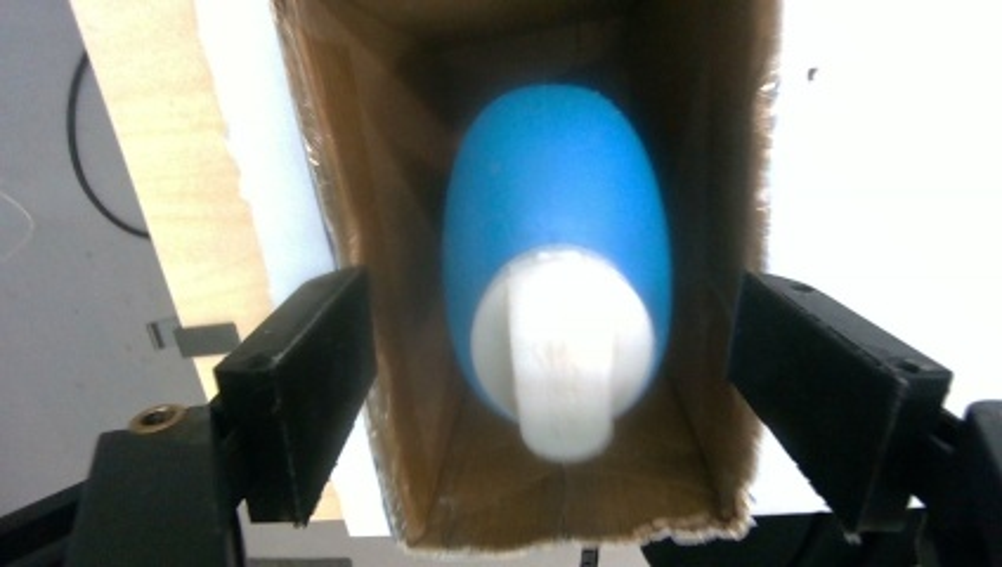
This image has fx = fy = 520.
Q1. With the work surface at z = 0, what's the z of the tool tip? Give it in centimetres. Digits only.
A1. 17.7

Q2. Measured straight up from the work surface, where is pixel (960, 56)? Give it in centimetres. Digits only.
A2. 0.0

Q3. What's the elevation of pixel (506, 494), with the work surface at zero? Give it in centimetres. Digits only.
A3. 15.0

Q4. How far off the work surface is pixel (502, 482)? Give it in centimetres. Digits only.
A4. 14.4

